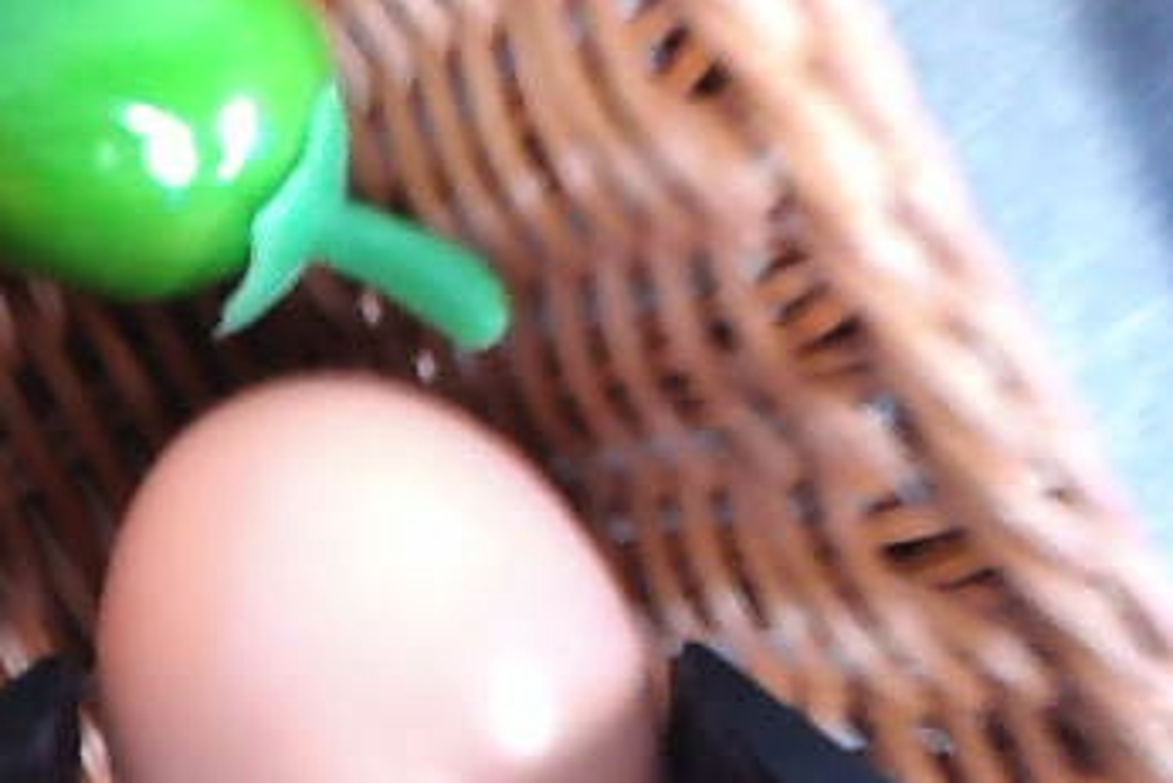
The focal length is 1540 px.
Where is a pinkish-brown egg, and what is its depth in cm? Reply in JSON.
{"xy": [388, 720], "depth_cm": 10.5}
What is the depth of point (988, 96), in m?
0.19
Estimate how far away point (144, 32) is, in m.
0.11
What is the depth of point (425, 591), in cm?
11.0
